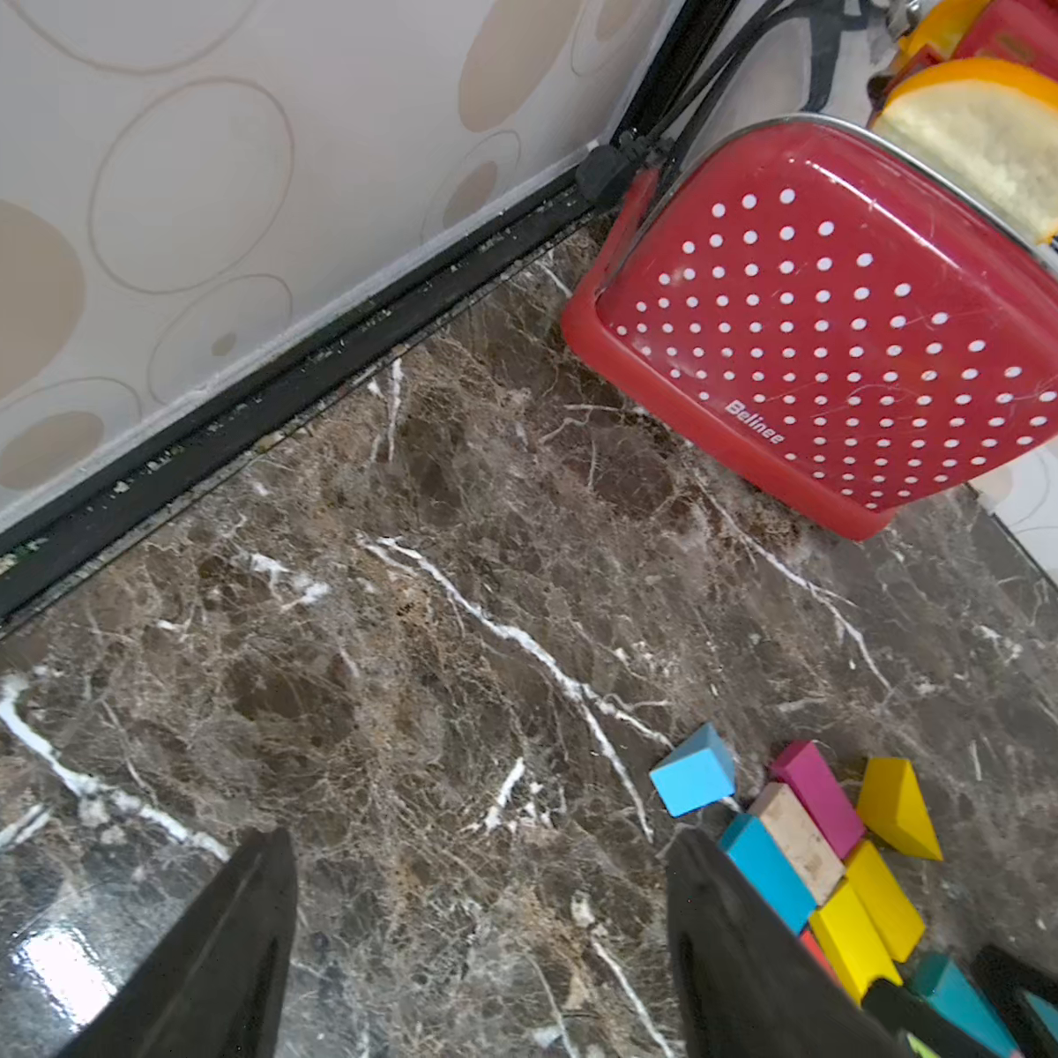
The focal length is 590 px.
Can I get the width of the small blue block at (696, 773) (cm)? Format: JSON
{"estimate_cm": 5}
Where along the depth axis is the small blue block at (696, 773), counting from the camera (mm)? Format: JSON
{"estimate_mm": 345}
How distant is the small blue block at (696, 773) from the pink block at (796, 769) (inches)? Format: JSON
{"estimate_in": 3}
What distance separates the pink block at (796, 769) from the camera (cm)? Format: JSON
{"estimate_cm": 37}
